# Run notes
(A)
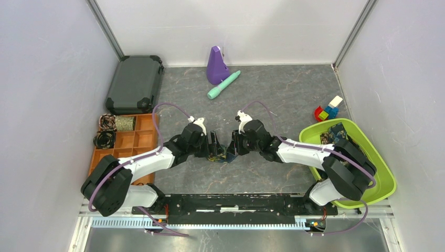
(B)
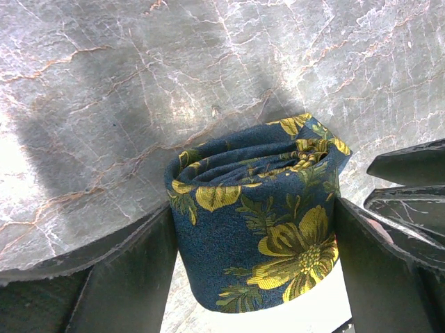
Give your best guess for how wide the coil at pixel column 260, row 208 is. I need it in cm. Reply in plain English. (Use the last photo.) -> About 6.8 centimetres.
